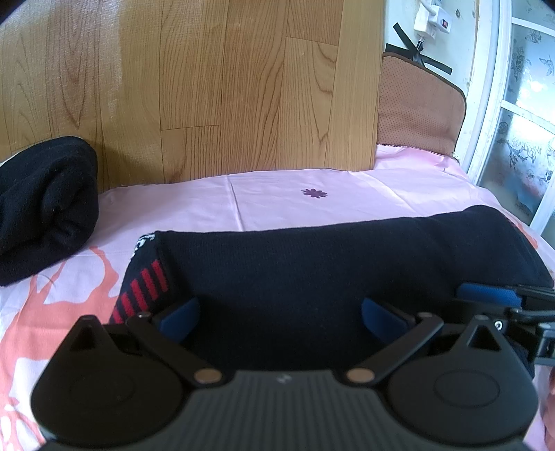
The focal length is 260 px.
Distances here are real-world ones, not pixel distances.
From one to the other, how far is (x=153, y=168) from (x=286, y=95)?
22.3 centimetres

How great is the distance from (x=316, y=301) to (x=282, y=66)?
13.11 inches

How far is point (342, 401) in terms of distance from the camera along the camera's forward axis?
0.158 ft

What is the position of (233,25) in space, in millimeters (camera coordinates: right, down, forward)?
(-69, -285, 250)

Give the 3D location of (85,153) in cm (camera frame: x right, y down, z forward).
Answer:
(-21.0, -8.8, 19.8)

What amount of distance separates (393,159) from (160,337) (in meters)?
0.489

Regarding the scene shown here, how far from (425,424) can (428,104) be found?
1.897 ft

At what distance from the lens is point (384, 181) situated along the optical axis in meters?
0.401

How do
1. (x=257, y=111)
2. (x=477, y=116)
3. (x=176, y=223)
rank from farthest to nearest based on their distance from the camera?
(x=477, y=116), (x=257, y=111), (x=176, y=223)

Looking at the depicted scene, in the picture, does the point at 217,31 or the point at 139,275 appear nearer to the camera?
the point at 139,275

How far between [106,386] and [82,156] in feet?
0.767

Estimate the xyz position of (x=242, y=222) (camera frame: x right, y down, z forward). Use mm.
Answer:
(-43, -15, 259)

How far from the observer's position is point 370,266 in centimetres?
14.2

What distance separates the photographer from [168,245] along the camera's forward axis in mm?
142

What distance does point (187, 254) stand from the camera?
0.139 metres

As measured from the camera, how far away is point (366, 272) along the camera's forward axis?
0.461 feet

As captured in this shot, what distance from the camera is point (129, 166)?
0.310m

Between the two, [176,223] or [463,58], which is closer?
[176,223]

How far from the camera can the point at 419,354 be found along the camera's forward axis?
0.227ft

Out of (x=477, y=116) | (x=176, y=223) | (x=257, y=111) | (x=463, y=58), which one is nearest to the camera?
(x=176, y=223)

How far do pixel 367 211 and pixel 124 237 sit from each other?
0.916ft

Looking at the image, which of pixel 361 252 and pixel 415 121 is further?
pixel 415 121

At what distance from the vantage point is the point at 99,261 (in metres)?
0.183
